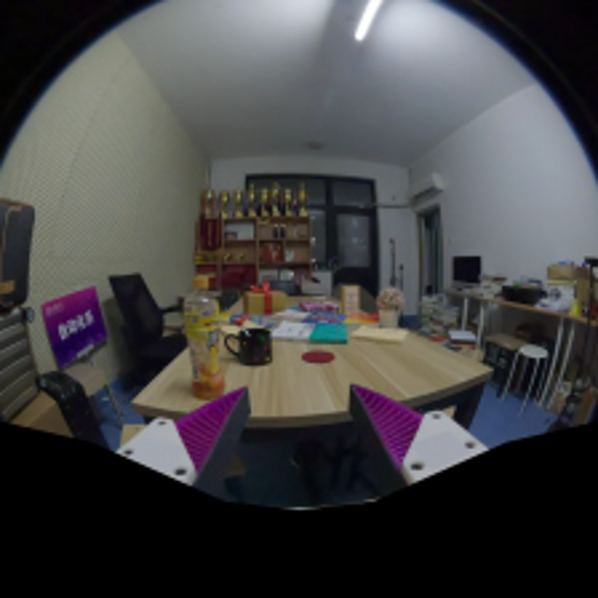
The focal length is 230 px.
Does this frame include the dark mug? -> Yes.
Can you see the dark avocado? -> No.
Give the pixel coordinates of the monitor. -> (471, 273)
